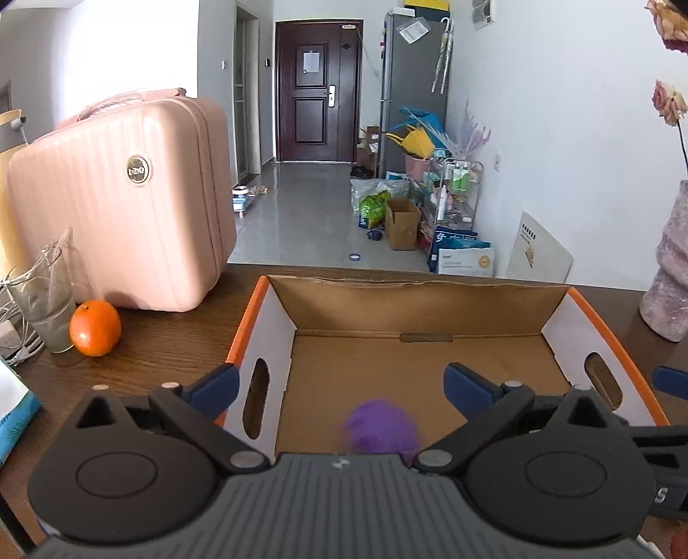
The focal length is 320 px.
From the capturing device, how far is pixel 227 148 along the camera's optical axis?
34.1 cm

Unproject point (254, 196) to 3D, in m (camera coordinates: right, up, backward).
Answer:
(-0.869, 0.883, -3.004)

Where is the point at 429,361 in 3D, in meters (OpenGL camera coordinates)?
(0.085, -0.073, -0.300)

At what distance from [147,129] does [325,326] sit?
10.01 inches

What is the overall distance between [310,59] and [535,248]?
397.9 centimetres

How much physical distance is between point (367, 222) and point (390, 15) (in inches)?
72.25

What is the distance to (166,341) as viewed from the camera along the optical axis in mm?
305

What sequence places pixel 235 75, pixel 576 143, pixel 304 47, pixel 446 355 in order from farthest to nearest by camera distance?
1. pixel 304 47
2. pixel 235 75
3. pixel 576 143
4. pixel 446 355

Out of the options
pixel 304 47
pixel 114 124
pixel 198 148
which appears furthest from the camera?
pixel 304 47

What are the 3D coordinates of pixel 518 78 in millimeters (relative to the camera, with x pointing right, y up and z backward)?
(847, 1002, -1132)

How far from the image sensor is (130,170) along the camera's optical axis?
9.20 inches

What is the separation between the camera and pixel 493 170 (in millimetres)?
1546

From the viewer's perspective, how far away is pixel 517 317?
0.32 metres

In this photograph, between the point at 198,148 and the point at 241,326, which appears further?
the point at 198,148

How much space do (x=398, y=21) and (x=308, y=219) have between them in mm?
1923

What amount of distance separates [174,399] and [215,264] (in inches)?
11.15

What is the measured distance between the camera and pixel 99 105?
26.7 cm

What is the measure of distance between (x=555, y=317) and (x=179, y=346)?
0.41 m

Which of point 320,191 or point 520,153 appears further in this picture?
point 320,191

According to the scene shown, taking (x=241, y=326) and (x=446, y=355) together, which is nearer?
(x=241, y=326)

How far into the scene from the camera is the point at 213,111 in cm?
29.6

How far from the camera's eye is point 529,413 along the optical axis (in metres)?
0.08

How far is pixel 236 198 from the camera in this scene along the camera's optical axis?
2.67 meters
